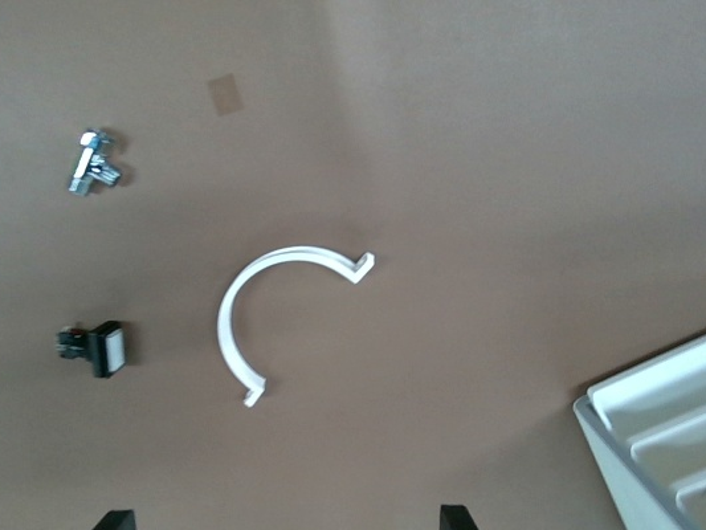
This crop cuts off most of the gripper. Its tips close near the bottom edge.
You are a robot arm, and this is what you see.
- How far away is the white curved plastic strip at (353, 270) from the hand's fingertips? Measure in cm. Reply in plain English.
- The white curved plastic strip at (353, 270) lies roughly 34.1 cm from the fingertips.
